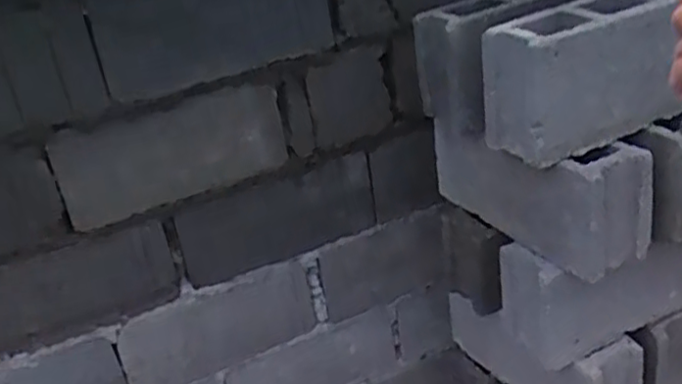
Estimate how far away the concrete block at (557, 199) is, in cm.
114.3
